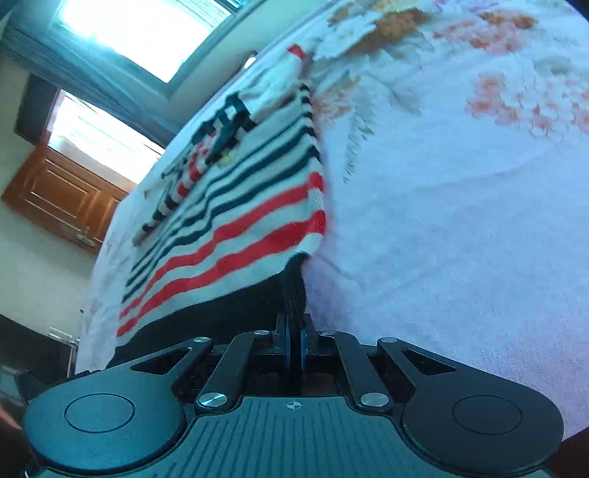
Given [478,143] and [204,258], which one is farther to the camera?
[204,258]

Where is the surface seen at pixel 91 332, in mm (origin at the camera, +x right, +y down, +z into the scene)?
(-601, 231, 625)

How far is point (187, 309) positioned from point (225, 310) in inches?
2.81

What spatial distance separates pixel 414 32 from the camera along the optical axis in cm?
21.2

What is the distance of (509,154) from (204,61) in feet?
7.353

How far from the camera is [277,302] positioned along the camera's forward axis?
0.174 meters

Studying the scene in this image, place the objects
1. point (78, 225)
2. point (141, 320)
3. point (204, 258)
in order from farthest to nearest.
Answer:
point (78, 225)
point (141, 320)
point (204, 258)

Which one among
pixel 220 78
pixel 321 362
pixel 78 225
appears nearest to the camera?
pixel 321 362

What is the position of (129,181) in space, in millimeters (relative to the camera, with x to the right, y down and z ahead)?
(-1828, -802, 2582)

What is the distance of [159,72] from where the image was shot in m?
1.721

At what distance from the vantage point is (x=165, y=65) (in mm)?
1711

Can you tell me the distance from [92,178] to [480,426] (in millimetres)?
3124

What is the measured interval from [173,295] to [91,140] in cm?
476.0

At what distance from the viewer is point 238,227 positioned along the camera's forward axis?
0.251m

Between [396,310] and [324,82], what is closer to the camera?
[396,310]

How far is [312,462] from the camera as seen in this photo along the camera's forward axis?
38 mm

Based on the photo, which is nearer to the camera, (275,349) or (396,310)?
(275,349)

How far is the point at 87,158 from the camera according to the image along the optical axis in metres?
2.194

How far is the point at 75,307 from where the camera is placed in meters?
1.750

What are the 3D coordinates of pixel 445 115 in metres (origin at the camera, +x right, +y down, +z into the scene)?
(0.103, -0.095, 0.150)

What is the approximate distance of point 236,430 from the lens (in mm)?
46

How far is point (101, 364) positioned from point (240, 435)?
2.068 feet

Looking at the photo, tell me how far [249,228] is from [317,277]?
0.300 feet
